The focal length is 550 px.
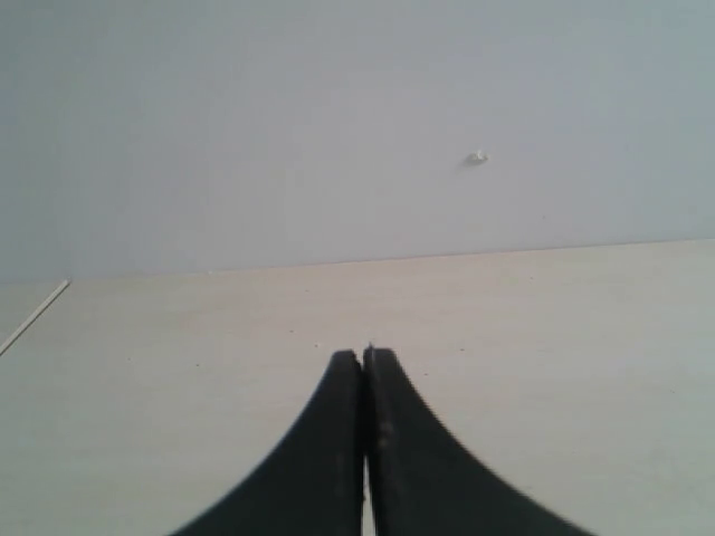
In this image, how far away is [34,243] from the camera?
705 millimetres

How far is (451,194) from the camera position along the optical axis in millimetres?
663

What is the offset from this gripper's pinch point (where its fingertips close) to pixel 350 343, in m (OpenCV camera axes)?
(-0.007, 0.066, 0.419)

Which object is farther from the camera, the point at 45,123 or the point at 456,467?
the point at 45,123

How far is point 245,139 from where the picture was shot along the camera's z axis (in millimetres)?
635

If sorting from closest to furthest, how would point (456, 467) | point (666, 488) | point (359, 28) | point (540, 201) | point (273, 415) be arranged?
point (456, 467) → point (666, 488) → point (273, 415) → point (359, 28) → point (540, 201)

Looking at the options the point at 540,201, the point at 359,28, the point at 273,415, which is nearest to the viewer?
the point at 273,415

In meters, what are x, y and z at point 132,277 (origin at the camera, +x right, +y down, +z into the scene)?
(-0.292, 0.045, 0.724)

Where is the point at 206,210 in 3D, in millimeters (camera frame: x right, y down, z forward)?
(-185, -40, 680)

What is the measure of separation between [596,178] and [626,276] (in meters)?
0.119

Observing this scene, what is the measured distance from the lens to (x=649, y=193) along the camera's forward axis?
0.659 metres

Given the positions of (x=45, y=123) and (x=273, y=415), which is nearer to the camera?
(x=273, y=415)

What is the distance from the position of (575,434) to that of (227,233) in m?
0.459

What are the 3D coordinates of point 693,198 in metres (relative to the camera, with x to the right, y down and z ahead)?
(0.401, -0.054, 0.660)

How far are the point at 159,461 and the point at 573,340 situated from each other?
14.66 inches

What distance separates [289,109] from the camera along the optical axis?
2.029ft

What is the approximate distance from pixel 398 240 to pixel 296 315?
174 millimetres

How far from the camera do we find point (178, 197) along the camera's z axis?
67.1 cm

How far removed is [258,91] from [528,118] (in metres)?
0.303

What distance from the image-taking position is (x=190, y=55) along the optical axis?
23.35 inches

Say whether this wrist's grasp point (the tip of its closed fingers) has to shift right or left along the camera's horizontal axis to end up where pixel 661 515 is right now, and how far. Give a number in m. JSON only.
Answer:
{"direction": "right", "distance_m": 0.186}

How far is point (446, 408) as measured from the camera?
0.443m

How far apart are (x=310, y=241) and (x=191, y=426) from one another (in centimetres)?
30.0

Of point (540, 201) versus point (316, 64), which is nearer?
point (316, 64)

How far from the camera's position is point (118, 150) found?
645mm

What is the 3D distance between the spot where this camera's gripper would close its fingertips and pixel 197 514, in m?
0.309

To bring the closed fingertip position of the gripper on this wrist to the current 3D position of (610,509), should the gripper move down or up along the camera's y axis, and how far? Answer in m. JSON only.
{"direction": "down", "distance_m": 0.134}
